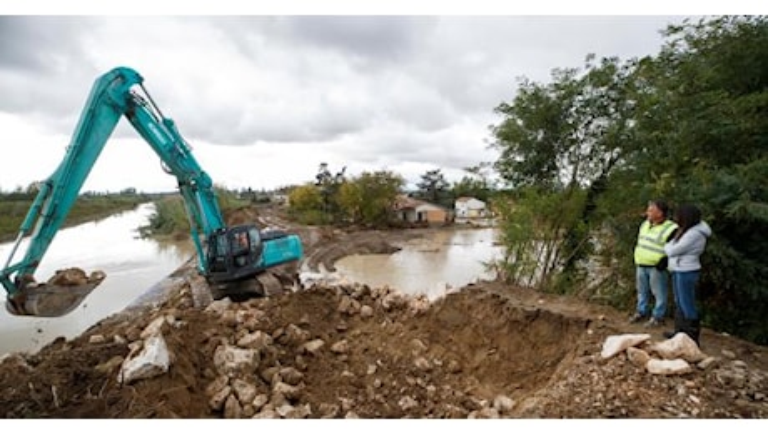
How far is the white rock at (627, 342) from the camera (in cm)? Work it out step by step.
Edges: (600, 357), (649, 334)
Real size ≈ 41.5 cm
Apparent size = sqrt((649 - 600)^2 + (357 - 334)^2) = 54 px
Focal length ≈ 410 px
Depth = focal length * real size / apparent size = 410 * 41.5 / 54 = 315.1 cm
